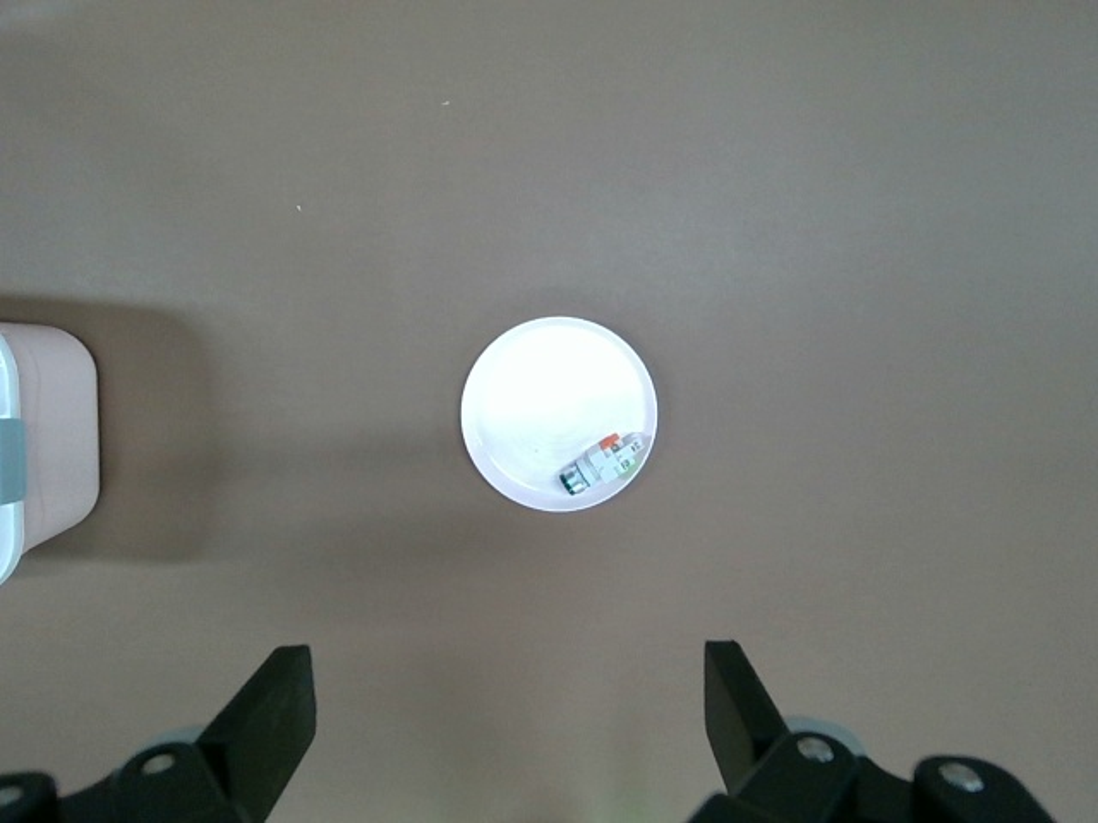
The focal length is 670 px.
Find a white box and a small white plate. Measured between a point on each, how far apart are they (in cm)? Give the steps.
White box: pixel (47, 369), depth ≈ 55.7 cm
Small white plate: pixel (558, 384), depth ≈ 63.2 cm
Difference across the image ≈ 43.4 cm
Depth difference = 63.2 - 55.7 = 7.5 cm
Total distance = √(difference across the image² + depth difference²) = √(43.4² + 7.5²) = 44.0 cm
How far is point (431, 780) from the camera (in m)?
0.690
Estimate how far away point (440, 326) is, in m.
0.631
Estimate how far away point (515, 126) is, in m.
0.607
